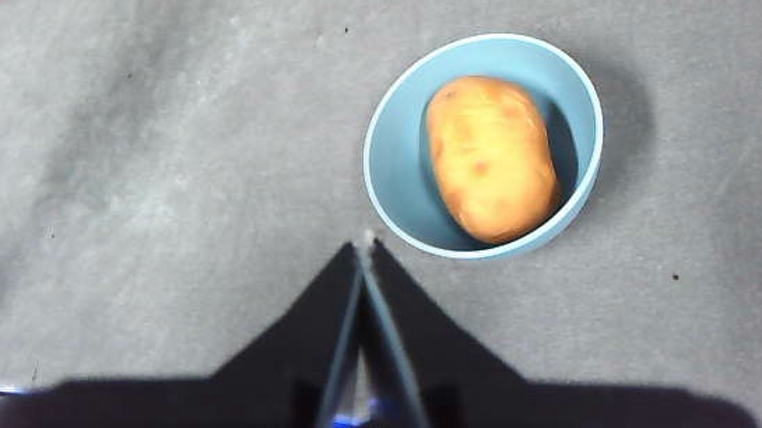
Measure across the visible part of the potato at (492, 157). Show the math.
Real span ≈ 5.8 cm
Opposite edges: (432, 171), (549, 144)
Apparent span = √((549 − 432)² + (171 − 144)²) = 120 px
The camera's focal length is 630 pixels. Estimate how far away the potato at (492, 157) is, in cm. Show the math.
Depth = focal length × real span ÷ apparent span = 630 × 5.8 ÷ 120 = 30.4 cm
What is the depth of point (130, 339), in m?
0.421
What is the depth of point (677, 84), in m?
0.330
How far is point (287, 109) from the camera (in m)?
0.448
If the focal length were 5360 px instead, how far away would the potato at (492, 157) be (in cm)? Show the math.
Depth = focal length × real span ÷ apparent span = 5360 × 5.8 ÷ 120 = 259.1 cm
